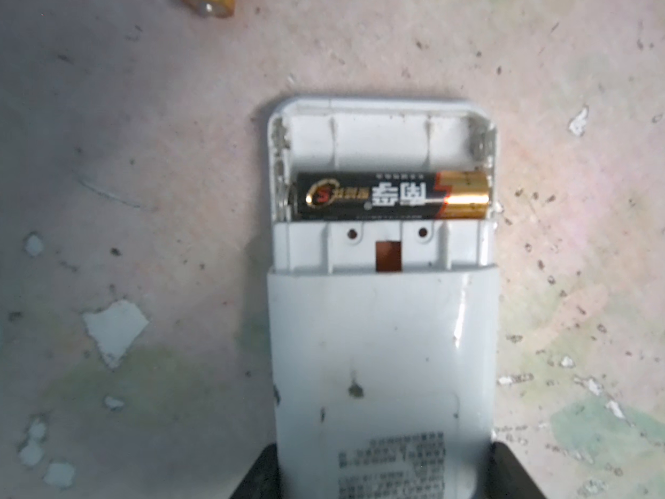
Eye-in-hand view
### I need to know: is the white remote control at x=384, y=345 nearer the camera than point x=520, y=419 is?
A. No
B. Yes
B. Yes

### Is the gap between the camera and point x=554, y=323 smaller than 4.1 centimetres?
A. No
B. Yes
A. No

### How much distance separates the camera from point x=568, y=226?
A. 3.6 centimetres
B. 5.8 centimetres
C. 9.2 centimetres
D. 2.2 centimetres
C. 9.2 centimetres

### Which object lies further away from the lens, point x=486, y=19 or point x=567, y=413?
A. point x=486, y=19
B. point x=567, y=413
B. point x=567, y=413

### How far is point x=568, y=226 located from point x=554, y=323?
2.7 centimetres.

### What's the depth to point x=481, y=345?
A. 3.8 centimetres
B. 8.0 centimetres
B. 8.0 centimetres

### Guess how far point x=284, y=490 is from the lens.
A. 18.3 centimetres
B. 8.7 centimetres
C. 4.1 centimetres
B. 8.7 centimetres

